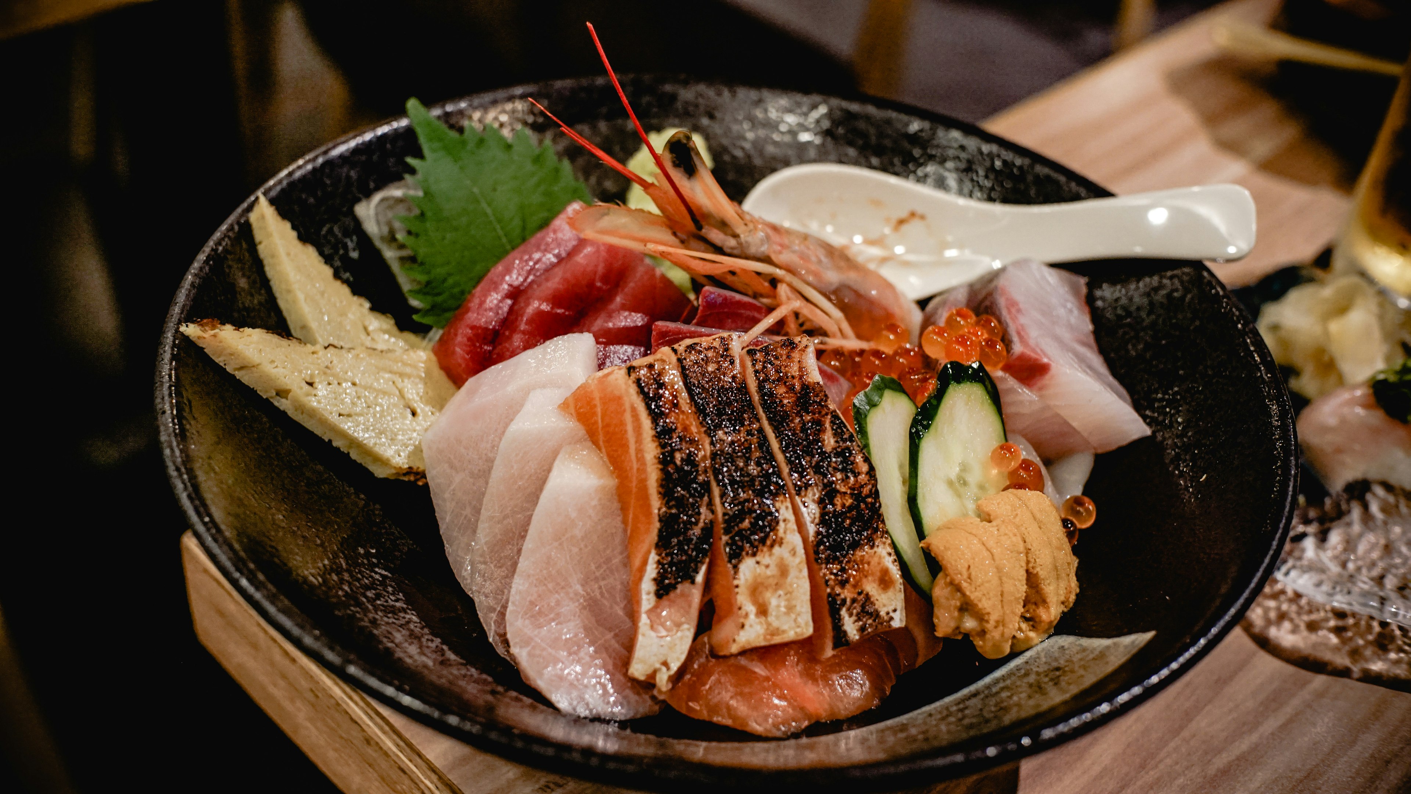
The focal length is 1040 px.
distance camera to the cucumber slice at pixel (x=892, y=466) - 222 millimetres
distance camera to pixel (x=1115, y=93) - 440 millimetres
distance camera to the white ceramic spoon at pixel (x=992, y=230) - 306 millimetres
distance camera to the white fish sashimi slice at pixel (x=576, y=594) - 205 millimetres
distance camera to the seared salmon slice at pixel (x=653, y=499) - 197 millimetres
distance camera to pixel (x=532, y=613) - 203 millimetres
